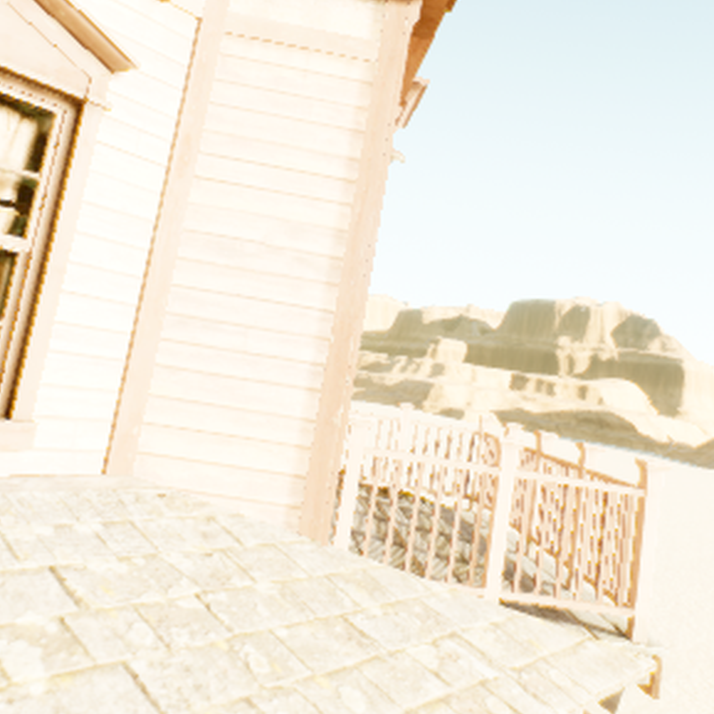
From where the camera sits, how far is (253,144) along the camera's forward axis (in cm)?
472

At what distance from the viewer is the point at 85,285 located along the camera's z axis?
428 cm

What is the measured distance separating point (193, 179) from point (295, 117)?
0.73 m

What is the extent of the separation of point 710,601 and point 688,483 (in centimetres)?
4874

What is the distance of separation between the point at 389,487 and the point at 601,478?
374 cm

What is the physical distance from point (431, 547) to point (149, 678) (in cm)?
219

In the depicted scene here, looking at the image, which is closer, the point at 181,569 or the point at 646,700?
the point at 181,569

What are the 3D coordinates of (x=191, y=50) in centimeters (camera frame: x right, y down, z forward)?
(-100, -186, 456)

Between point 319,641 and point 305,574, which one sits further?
point 305,574

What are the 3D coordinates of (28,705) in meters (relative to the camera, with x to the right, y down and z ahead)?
(-1.03, 1.07, 2.74)

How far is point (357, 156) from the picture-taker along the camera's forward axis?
4.78 metres

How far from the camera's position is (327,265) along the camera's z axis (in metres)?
4.76

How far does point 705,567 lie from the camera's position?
29.0 m

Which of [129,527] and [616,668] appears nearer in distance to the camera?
[129,527]

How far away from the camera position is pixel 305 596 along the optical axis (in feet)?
13.4

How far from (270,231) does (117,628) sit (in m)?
2.34

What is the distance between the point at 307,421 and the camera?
4.76m

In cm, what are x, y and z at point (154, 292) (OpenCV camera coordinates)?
(-116, -40, 458)

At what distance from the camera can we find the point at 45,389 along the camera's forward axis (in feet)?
13.8

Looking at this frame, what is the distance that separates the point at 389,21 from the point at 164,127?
1574 mm

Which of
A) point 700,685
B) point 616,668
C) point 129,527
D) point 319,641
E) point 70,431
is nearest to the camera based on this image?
point 319,641

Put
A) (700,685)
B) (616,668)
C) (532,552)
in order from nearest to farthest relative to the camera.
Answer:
(616,668), (532,552), (700,685)

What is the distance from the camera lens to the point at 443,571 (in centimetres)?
604
